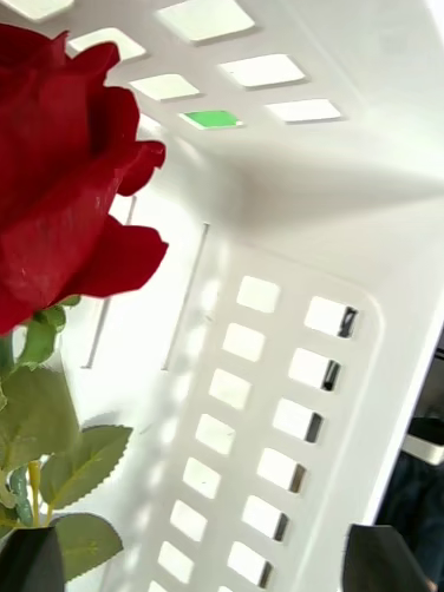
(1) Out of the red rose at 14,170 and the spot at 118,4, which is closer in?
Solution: red rose at 14,170
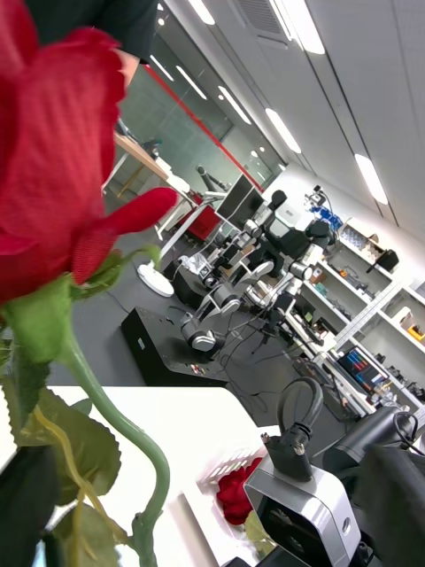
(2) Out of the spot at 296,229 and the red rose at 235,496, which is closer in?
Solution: red rose at 235,496
